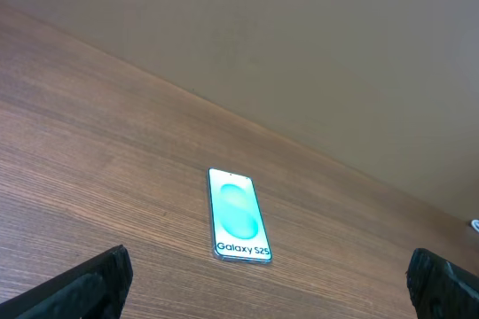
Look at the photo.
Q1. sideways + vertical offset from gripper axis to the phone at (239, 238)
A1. 0.039 metres to the left, 0.152 metres down

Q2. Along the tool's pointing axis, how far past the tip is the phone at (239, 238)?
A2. about 0.183 metres

